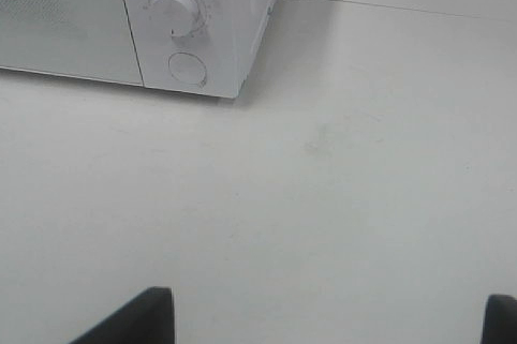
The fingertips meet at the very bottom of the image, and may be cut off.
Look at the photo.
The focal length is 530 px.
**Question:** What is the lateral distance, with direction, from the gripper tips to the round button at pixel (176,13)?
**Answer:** 0.122 m to the left

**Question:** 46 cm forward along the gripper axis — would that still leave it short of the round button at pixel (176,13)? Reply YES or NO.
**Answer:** NO

